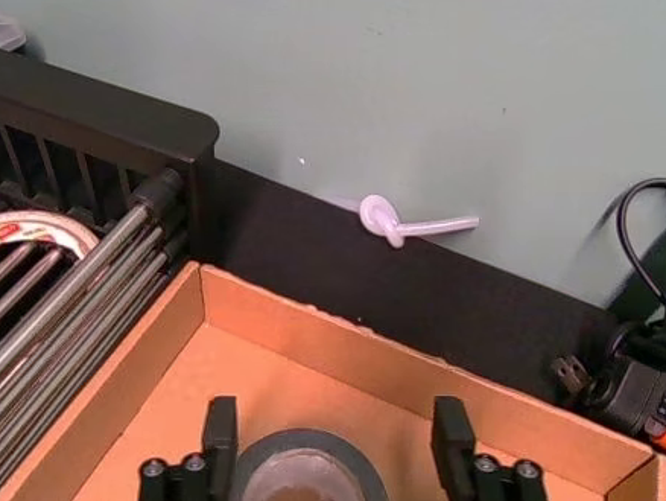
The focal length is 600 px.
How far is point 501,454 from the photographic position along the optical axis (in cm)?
25.7

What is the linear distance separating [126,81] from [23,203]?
0.346 feet

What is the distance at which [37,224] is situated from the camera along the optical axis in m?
0.290

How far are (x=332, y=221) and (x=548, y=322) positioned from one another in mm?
129

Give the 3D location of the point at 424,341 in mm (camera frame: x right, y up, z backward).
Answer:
(45, -45, -297)

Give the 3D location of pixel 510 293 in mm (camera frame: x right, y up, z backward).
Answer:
(95, -23, -324)

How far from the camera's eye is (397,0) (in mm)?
262

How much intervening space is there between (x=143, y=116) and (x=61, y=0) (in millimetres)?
154

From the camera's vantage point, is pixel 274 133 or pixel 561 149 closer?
pixel 561 149

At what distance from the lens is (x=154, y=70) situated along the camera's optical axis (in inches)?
13.91

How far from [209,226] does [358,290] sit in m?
0.088

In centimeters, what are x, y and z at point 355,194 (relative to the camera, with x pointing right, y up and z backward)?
(1.3, 3.3, -34.8)

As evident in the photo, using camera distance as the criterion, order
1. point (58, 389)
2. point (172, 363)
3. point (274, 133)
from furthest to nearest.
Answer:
point (274, 133), point (172, 363), point (58, 389)

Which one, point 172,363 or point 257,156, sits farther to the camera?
point 257,156

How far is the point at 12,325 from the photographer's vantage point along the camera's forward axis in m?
0.279

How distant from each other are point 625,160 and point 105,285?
0.737 feet

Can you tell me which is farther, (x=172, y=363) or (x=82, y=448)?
(x=172, y=363)

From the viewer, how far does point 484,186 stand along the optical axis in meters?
0.306

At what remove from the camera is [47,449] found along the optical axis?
203 mm

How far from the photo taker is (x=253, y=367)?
10.86 inches

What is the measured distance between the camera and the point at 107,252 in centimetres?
21.4

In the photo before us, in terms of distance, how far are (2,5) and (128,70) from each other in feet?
0.329

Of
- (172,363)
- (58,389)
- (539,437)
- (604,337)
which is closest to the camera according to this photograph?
(58,389)
